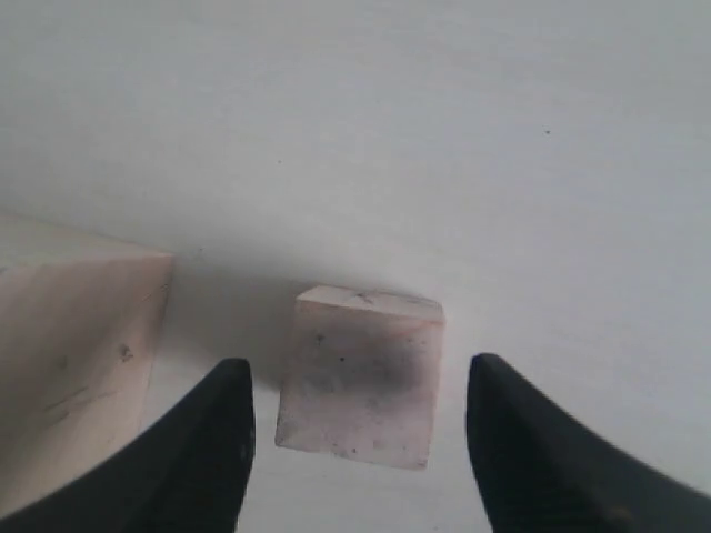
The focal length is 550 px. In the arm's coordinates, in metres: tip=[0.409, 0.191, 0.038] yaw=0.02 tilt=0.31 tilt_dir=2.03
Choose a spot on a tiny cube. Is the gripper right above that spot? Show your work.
Tiny cube: pixel (358, 383)
Where the gripper would land: (369, 369)
Error right in the image ≈ -0.003 m
Error up in the image ≈ -0.004 m
Image right, in the arm's axes = (cos(yaw), sin(yaw)) = (cos(0.02), sin(0.02)) = (1.000, 0.020)
Image up, in the arm's axes = (-sin(yaw), cos(yaw)) = (-0.020, 1.000)
Move = error right × image right + error up × image up = -0.003 × (1.000, 0.020) + (-0.004) × (-0.020, 1.000) = (-0.003, -0.004) m
Goal = tip + move = (0.409, 0.191) + (-0.003, -0.004) = (0.406, 0.187) m
Distance to move = √((-0.003)² + (-0.004)²) = 0.005 m
Lined up (within 0.02 m)? 0.005 < 0.02, so yes
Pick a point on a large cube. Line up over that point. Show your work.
Large cube: pixel (67, 355)
Where the gripper would land: (369, 369)
Error right in the image ≈ -0.080 m
Error up in the image ≈ 0.001 m
Image right, in the arm's axes = (cos(yaw), sin(yaw)) = (cos(0.02), sin(0.02)) = (1.000, 0.020)
Image up, in the arm's axes = (-sin(yaw), cos(yaw)) = (-0.020, 1.000)
Move = error right × image right + error up × image up = -0.080 × (1.000, 0.020) + 0.001 × (-0.020, 1.000) = (-0.080, -0.001) m
Goal = tip + move = (0.409, 0.191) + (-0.080, -0.001) = (0.329, 0.190) m
Distance to move = √((-0.080)² + (-0.001)²) = 0.080 m
Lined up before moving (within 0.02 m)? 0.080 ≥ 0.02, so no
